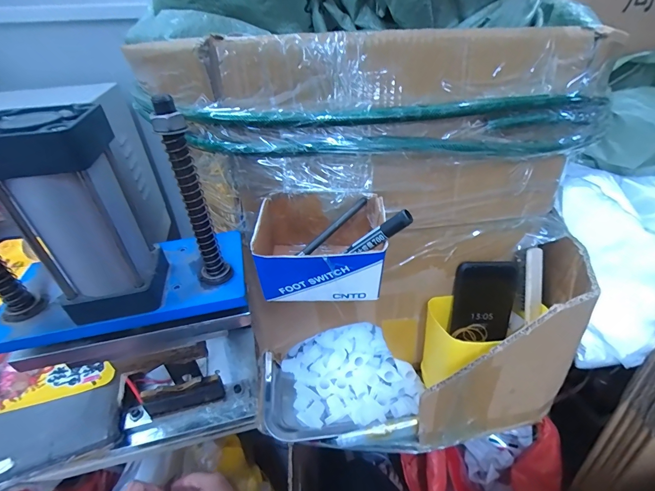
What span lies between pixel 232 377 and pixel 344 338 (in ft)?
0.612

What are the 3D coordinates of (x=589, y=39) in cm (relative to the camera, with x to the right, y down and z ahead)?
(27.3, -21.4, 34.1)

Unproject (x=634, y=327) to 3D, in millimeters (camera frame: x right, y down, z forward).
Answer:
(468, 125, 499)

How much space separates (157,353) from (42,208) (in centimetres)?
20.4

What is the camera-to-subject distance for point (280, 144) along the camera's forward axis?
32.6 centimetres

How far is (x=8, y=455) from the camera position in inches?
15.59

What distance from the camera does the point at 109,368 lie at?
46.7 centimetres

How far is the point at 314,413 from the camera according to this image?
443 millimetres

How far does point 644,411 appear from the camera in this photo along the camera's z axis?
0.529 meters

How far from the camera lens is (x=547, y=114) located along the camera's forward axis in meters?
0.341

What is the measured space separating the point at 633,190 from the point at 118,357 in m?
1.004

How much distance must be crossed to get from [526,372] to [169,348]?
0.404 meters

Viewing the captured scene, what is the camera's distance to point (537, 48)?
1.089ft

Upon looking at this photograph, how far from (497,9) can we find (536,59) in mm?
91

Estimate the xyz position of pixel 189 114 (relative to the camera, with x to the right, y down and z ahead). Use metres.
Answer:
(-0.142, -0.134, 0.335)

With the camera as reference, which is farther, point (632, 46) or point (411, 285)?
point (632, 46)

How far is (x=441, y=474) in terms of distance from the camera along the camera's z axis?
737 millimetres

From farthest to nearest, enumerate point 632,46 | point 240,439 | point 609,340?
point 632,46 > point 240,439 > point 609,340

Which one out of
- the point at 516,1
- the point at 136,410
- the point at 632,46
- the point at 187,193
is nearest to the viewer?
the point at 187,193

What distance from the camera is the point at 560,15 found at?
42.9 cm

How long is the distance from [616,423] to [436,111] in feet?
2.151

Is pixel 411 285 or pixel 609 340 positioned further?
pixel 609 340

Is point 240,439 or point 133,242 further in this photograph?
point 240,439
